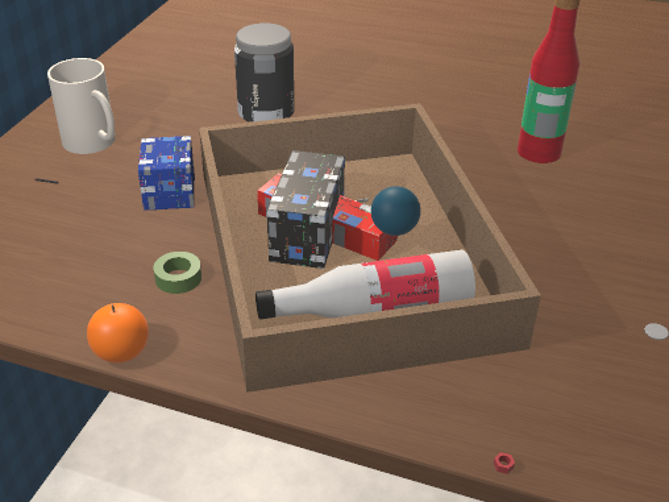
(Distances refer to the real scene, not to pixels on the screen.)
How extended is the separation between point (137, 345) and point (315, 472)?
0.811 meters

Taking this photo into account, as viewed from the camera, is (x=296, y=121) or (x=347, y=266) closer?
(x=347, y=266)

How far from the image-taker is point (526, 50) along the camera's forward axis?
4.874ft

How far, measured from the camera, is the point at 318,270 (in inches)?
40.21

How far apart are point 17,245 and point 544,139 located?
69.7 centimetres

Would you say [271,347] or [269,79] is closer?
[271,347]

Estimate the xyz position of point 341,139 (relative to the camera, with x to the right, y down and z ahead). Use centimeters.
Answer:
(1.0, -15.1, 118.2)

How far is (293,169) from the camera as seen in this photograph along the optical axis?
1.050 m

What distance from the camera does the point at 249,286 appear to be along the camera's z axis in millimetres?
997

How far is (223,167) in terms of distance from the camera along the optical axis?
45.94 inches

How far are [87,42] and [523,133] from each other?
2.352ft

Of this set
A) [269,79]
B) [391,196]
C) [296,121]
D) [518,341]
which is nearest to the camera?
[518,341]

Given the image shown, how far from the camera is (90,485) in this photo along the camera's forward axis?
157.8 cm

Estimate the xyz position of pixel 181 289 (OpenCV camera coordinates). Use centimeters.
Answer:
(-17.4, 4.3, 98.7)

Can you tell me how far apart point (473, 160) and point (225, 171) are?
34.1 centimetres

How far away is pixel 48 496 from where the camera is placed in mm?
1558

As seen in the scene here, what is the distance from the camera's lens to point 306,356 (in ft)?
2.829
